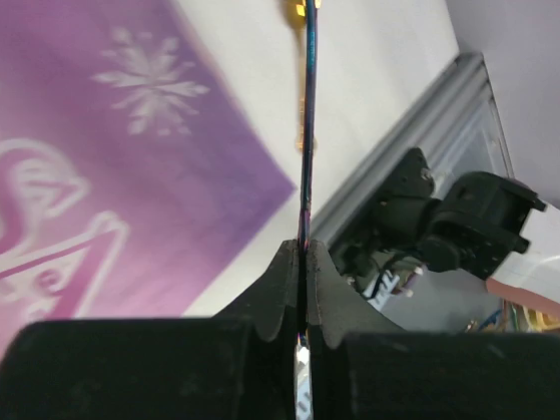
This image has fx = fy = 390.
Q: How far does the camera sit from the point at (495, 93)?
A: 57.6 cm or so.
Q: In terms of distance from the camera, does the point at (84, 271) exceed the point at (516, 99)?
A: no
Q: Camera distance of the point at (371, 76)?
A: I'd estimate 41.1 cm.
